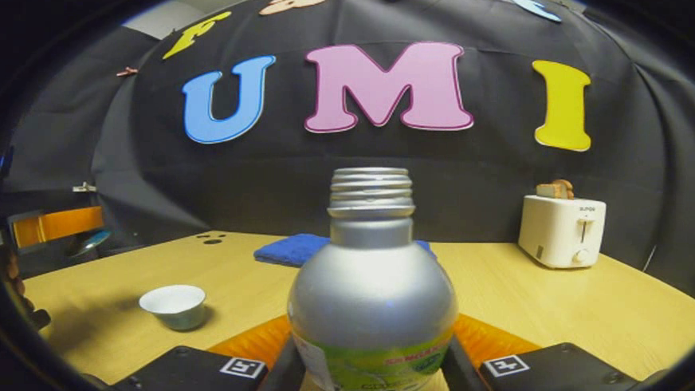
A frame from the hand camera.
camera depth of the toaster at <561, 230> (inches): 12
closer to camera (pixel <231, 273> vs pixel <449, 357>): pixel <449, 357>
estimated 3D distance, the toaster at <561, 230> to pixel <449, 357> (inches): 16
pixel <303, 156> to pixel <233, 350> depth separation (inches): 18
